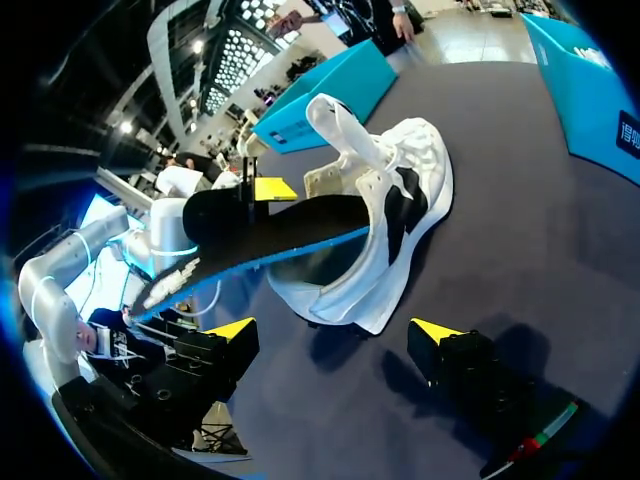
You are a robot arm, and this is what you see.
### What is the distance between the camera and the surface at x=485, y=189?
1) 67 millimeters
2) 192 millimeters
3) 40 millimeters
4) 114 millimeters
2)

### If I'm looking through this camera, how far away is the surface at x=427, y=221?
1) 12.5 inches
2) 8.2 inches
2)

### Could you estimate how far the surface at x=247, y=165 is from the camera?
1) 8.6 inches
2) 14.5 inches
1)

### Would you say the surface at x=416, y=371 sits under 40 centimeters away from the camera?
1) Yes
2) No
1)

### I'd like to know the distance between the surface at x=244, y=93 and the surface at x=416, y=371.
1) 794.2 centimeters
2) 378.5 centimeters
1)

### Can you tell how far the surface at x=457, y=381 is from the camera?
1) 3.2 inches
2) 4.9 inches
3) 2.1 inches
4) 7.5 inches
3)

